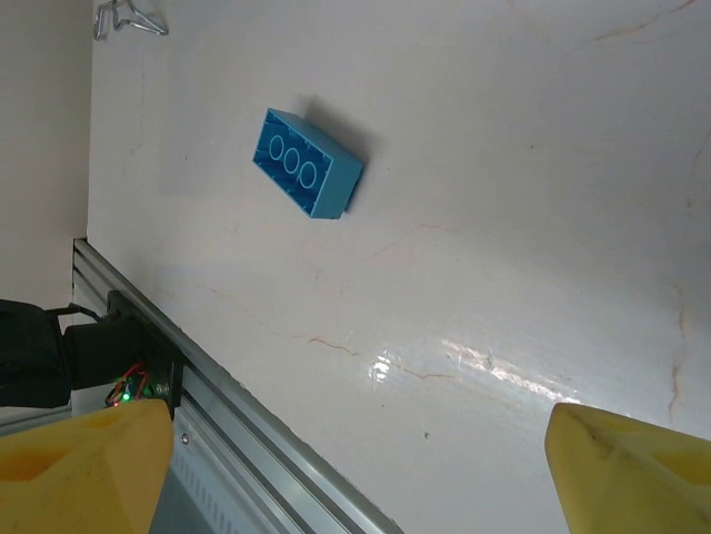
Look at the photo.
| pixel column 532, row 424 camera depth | 159 millimetres |
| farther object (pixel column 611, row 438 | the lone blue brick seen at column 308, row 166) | The lone blue brick seen at column 308, row 166 |
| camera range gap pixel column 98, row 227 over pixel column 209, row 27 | 248 millimetres |
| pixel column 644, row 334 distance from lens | 132 millimetres |
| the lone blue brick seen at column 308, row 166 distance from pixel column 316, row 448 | 160 millimetres |
